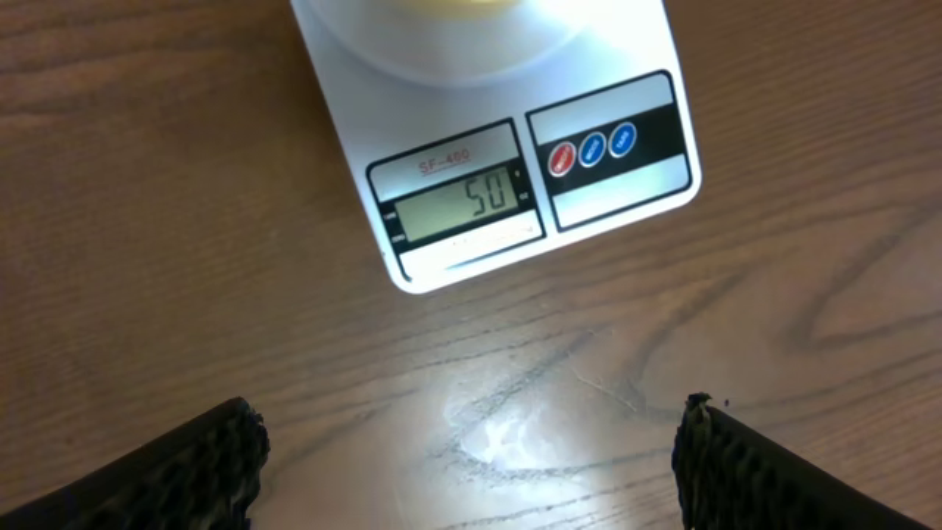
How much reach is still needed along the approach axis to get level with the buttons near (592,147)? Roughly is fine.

approx. 14 cm

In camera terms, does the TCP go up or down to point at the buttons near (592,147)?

up

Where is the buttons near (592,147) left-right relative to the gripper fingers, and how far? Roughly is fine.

right: 5 cm

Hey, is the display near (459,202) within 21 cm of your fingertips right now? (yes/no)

yes

